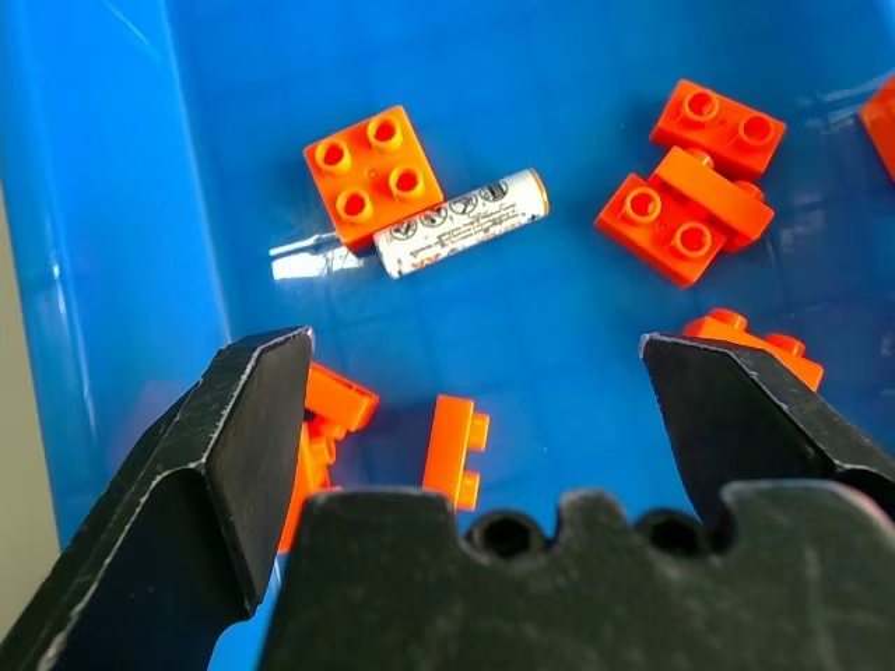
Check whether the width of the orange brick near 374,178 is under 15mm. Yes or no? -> No.
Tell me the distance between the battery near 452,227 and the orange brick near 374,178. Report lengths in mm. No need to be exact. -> About 25mm.
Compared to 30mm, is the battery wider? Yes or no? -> No.
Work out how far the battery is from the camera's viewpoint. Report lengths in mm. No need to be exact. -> About 143mm.
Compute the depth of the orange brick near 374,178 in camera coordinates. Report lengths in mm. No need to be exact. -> About 146mm.
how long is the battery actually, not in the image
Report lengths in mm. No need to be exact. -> About 47mm.
